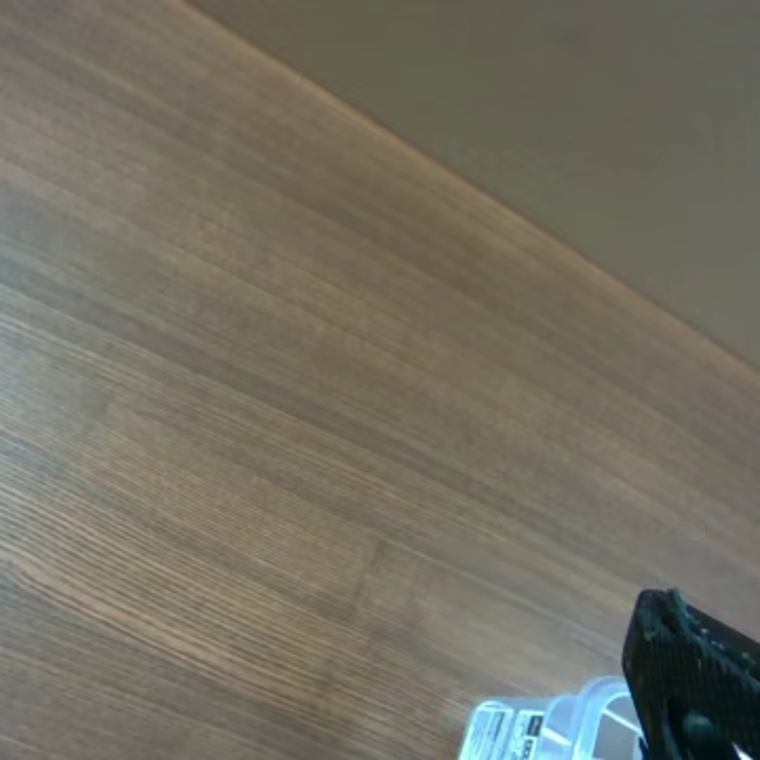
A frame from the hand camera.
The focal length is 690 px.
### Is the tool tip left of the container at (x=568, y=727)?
yep

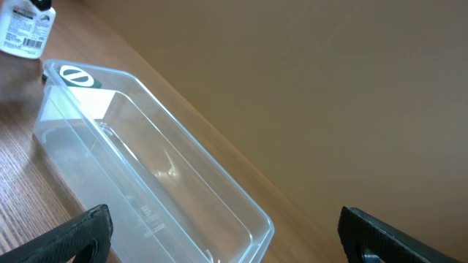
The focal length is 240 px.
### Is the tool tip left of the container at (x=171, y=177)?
nope

